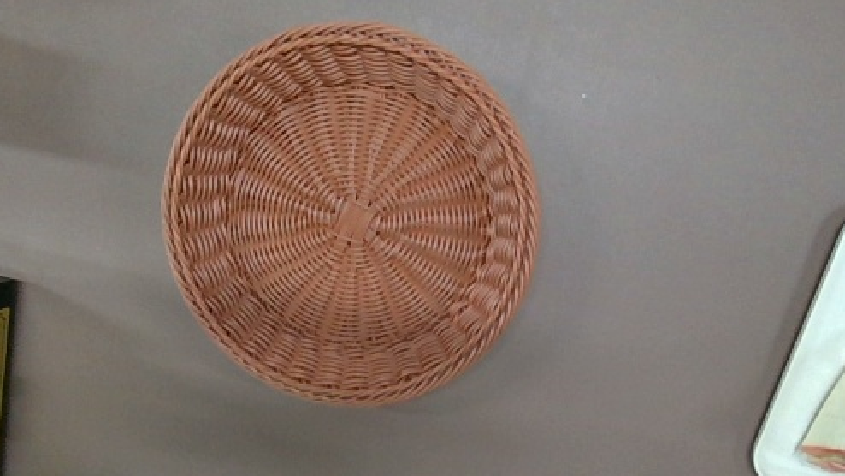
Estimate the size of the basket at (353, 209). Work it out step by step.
Actual span ~ 28.9 cm
Edges: (350, 24), (350, 403)
Span in pixels = 403 - 24 = 379 px
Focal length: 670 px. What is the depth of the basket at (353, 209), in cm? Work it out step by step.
Depth = focal length * actual span / span in pixels = 670 * 28.9 / 379 = 51.1 cm
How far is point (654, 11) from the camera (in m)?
0.525
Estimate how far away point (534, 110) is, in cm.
54.4
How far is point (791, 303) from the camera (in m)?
0.578
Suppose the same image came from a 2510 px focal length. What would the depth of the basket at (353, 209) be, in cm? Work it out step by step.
Depth = focal length * actual span / span in pixels = 2510 * 28.9 / 379 = 191.4 cm
